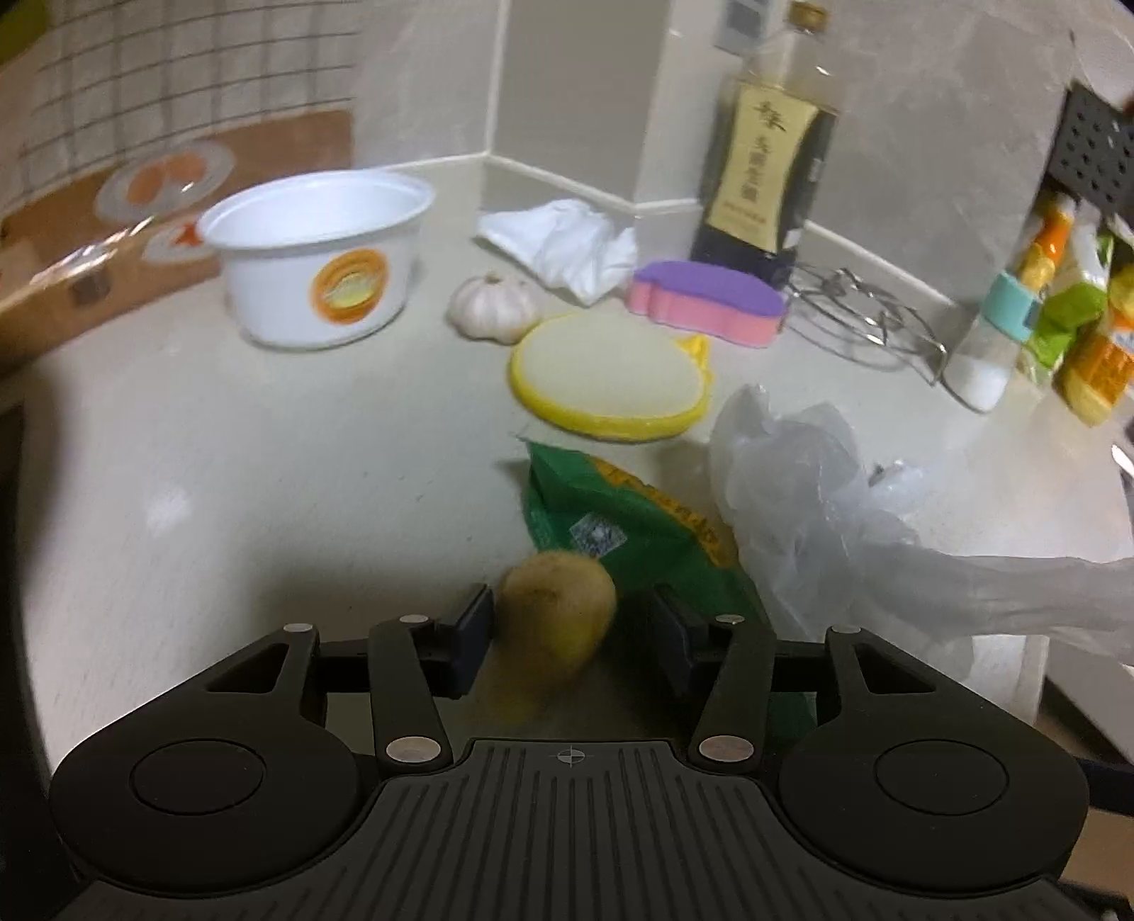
If the two objects were actually the same size, which would look bigger in the image, the potato or the dark sauce bottle at <773, 149>?
the potato
Which way should I push the dark sauce bottle at <773, 149> to get it farther from the garlic bulb: right or left, from the camera's view?
right
Under the rule 'ignore the garlic bulb unless it is the farther of it and the green wrapper from the lens', is the garlic bulb ignored?
no
To get the dark sauce bottle at <773, 149> sharp after focusing on the potato, would the focus have to move closer in?
no
If this photo were mirrored horizontally, which would appear on the right, the potato or the dark sauce bottle at <773, 149>?
the potato
Which of the green wrapper or the dark sauce bottle at <773, 149> leaves more empty space between itself and the bottom of the image?
the dark sauce bottle
